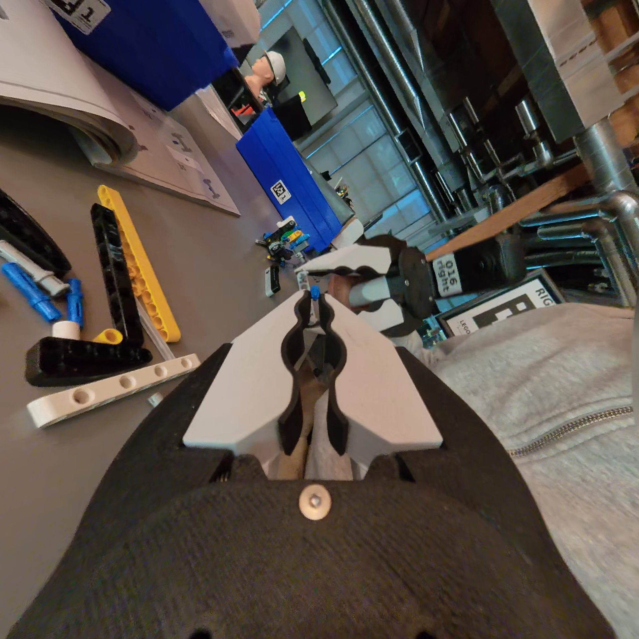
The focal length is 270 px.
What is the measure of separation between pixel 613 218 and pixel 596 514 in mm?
2795

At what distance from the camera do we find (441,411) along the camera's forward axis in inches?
2.83

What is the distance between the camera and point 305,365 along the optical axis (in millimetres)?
297

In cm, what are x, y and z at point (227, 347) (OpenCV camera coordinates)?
(-3.2, 1.0, 9.4)

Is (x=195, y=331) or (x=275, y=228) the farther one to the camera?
(x=275, y=228)

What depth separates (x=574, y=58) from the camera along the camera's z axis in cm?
187.5

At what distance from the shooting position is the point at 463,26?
10.490 feet

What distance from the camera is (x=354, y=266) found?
0.221 meters

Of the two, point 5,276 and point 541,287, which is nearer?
point 5,276

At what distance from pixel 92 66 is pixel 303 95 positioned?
6.207 metres

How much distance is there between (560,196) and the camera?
266.4 centimetres

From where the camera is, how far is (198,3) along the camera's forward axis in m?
0.229

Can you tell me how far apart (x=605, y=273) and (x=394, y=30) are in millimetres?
4380

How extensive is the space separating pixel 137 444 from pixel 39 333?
0.071 metres

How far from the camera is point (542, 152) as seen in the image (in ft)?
7.814

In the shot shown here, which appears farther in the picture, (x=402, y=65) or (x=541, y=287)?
(x=402, y=65)

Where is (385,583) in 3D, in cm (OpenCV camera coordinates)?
(1.0, 4.0, 4.1)
